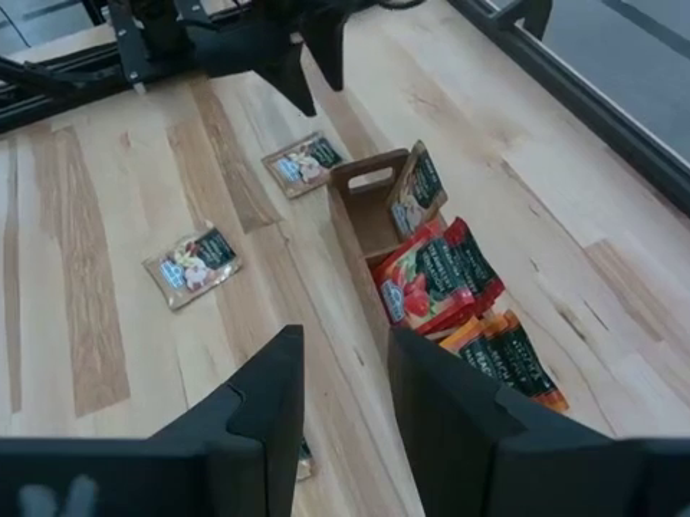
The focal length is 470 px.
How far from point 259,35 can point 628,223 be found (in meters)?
0.347

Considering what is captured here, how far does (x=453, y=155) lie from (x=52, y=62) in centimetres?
54.7

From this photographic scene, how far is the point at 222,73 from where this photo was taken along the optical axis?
14.17 inches

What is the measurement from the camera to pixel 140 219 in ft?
1.502

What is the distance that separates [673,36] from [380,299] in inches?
88.43

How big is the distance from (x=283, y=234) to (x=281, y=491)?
0.375 m

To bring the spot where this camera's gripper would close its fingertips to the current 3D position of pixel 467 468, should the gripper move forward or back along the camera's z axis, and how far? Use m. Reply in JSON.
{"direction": "back", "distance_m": 0.041}

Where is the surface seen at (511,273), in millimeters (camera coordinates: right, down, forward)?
(138, 13, 404)

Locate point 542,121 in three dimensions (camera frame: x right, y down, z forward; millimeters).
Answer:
(201, -141, 498)

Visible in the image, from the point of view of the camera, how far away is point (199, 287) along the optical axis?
0.408m

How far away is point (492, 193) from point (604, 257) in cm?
10.8

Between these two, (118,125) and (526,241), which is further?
(118,125)

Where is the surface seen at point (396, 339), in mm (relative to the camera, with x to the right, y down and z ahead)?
(11, 17, 100)

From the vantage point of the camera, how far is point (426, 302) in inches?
13.14

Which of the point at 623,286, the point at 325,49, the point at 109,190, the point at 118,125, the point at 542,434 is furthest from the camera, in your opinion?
the point at 118,125

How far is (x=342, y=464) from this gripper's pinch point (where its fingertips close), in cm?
25.1

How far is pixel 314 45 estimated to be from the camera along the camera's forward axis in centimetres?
44.0

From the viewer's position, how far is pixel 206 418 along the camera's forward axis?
0.062m

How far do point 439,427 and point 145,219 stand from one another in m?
0.443

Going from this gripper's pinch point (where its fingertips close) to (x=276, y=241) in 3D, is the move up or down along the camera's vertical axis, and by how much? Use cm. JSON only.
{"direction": "up", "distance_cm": 3.5}

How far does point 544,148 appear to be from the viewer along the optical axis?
0.477 meters

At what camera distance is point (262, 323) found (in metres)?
0.390

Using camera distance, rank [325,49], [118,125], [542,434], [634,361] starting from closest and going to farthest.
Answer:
[542,434] < [634,361] < [325,49] < [118,125]

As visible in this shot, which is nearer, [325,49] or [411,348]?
[411,348]

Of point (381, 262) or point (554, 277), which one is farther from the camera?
point (554, 277)

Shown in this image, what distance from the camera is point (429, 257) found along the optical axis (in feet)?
1.110

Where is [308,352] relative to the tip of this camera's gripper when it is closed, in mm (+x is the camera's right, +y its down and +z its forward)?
(-31, 56, 264)
